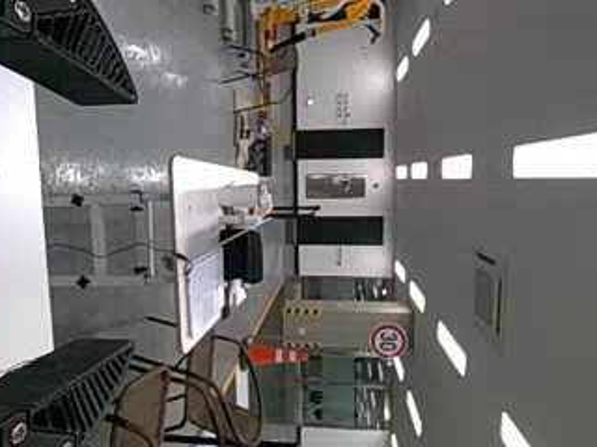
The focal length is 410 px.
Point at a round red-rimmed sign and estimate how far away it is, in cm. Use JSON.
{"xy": [388, 336], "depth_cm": 489.4}
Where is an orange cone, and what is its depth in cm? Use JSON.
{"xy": [263, 354], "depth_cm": 485.6}
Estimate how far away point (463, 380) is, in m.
4.916
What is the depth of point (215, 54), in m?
3.905
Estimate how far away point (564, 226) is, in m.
2.774
